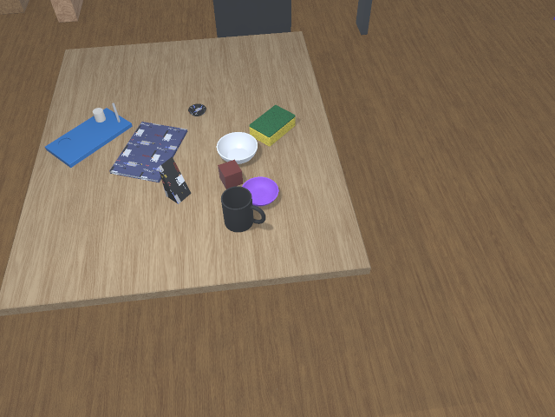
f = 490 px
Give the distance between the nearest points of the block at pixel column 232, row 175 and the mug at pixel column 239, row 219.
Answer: 2.8 inches
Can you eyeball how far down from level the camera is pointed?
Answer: 50°
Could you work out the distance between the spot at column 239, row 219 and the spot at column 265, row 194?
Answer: 5.4 inches
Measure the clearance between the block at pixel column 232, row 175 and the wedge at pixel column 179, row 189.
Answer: 3.3 inches
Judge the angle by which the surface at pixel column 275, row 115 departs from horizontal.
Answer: 0°
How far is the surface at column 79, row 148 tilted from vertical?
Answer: 90°
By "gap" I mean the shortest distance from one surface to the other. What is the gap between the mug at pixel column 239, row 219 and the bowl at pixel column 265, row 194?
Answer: 0.3 inches
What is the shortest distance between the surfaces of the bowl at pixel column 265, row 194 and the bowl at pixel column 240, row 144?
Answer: 2.3 inches
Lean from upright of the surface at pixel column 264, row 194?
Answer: 88°
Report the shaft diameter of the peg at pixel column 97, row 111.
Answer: 1.1 inches
